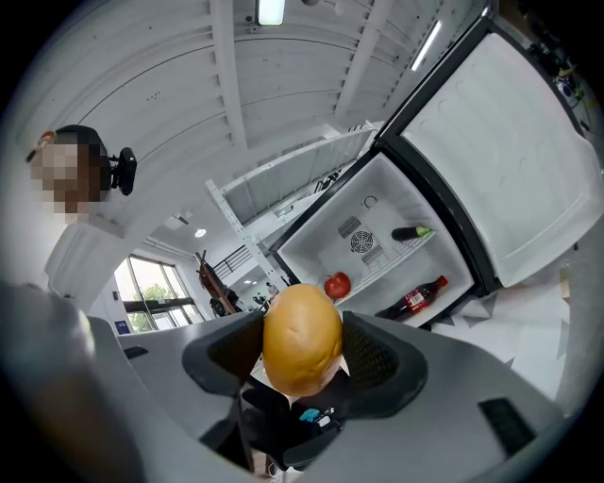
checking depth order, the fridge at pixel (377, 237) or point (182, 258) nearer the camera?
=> fridge at pixel (377, 237)
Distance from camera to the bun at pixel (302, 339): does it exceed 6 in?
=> No
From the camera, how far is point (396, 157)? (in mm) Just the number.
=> 236
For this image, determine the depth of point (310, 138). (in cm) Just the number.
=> 194.8
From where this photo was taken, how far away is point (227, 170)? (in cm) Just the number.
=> 153.2
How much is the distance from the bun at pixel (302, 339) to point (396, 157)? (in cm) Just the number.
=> 34.0
